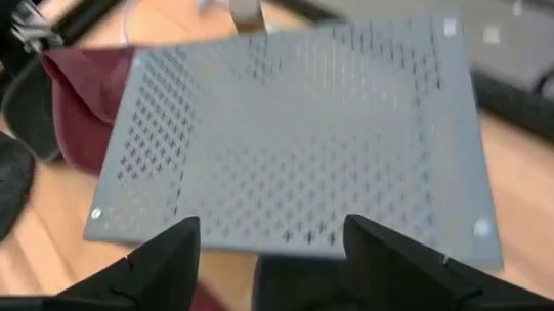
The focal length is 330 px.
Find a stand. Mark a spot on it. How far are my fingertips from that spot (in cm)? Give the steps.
Where the fingertips would meet: at (270, 228), depth ≈ 10.9 cm
Stand: at (299, 139), depth ≈ 26.7 cm
Ahead = object depth - fingertip depth = 26.7 - 10.9 = 15.8 cm
Right of the fingertips ≈ 3.9 cm
Down from the fingertips ≈ -4.5 cm
Distance = √(ahead² + right² + down²) = √(15.8² + 3.9² + (-4.5)²) = 16.9 cm
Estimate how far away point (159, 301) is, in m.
0.067
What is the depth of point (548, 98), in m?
0.342
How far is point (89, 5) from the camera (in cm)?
64.3
